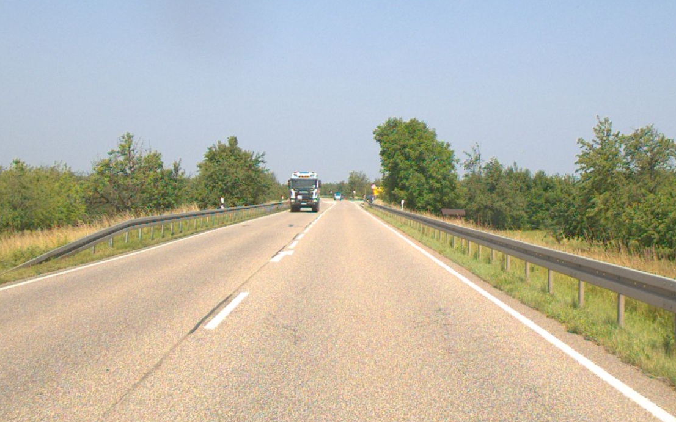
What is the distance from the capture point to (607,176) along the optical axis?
229 feet

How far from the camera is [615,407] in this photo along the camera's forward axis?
7.22 meters

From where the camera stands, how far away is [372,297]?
48.8 feet

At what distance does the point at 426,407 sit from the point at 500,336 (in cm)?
383

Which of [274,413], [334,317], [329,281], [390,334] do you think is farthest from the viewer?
[329,281]

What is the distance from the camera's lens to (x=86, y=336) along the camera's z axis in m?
10.6

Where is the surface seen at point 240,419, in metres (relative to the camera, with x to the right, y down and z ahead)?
(-0.66, 1.35, 6.76)

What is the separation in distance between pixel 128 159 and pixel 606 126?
35667mm

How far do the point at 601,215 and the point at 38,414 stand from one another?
66542 millimetres

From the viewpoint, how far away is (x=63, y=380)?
823 cm

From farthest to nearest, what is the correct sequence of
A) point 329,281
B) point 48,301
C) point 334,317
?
1. point 329,281
2. point 48,301
3. point 334,317

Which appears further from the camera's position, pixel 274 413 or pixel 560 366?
pixel 560 366

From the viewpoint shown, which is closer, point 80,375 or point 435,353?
point 80,375

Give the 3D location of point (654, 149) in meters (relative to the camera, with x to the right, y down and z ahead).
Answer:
(22.56, -4.19, 69.66)

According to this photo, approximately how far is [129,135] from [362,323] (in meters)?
44.0

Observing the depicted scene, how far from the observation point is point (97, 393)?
7.57m

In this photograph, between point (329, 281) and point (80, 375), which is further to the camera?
point (329, 281)

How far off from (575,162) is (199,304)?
60819mm

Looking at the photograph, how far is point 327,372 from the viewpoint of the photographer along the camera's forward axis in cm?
850

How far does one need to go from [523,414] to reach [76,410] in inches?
124

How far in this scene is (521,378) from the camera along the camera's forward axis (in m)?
8.34

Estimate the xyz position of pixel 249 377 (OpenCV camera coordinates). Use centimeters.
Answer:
(-74, 133, 836)

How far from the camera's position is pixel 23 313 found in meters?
12.7
